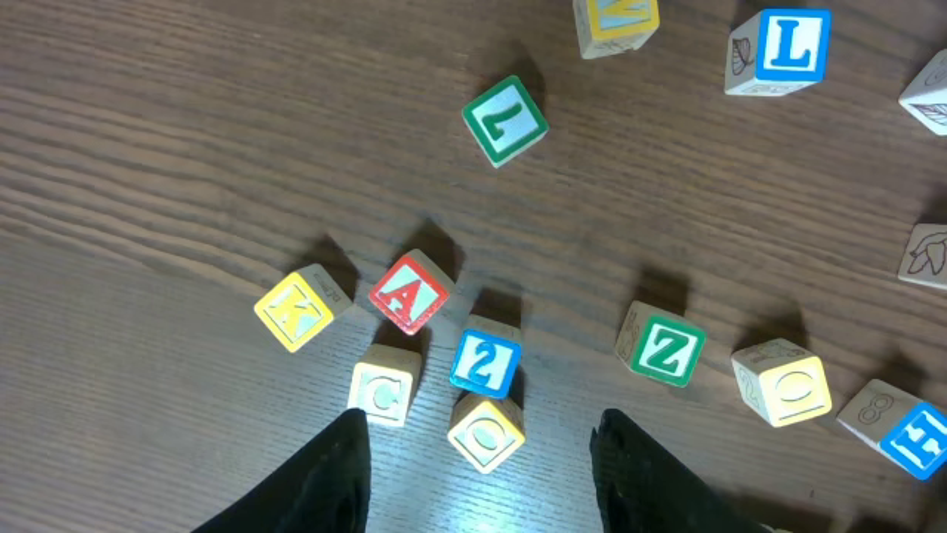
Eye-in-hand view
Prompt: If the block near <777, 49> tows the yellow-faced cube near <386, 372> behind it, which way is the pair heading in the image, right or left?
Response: right

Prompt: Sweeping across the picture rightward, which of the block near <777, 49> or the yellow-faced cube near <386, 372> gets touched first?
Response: the yellow-faced cube

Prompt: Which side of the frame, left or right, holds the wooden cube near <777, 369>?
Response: right

